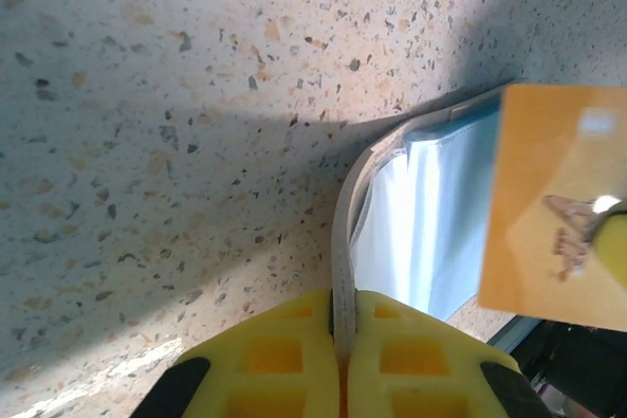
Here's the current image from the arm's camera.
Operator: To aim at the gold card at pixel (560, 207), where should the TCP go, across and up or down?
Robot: I'd say 6.9 cm right and 0.0 cm up.
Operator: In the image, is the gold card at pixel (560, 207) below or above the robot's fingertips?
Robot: In the image, the gold card at pixel (560, 207) is above the robot's fingertips.
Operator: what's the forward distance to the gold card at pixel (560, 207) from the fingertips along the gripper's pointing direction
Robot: Roughly 4.4 cm.
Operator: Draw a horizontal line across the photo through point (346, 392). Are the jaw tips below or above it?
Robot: The jaw tips appear above point (346, 392) in the photo.
